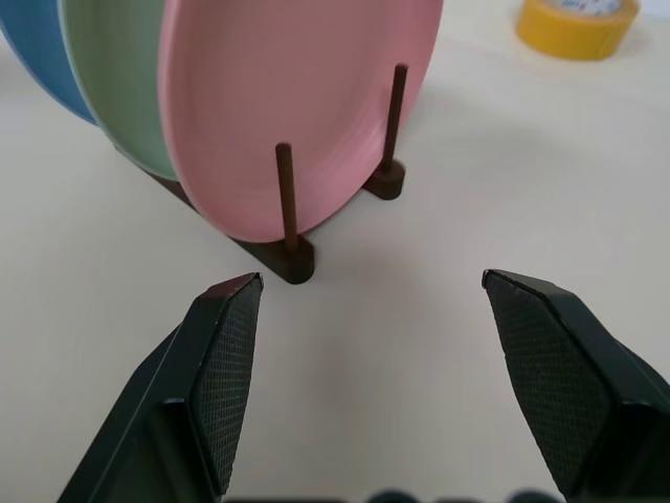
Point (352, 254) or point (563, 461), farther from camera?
point (352, 254)
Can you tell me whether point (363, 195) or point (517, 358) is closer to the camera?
point (517, 358)
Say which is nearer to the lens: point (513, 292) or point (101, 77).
point (513, 292)
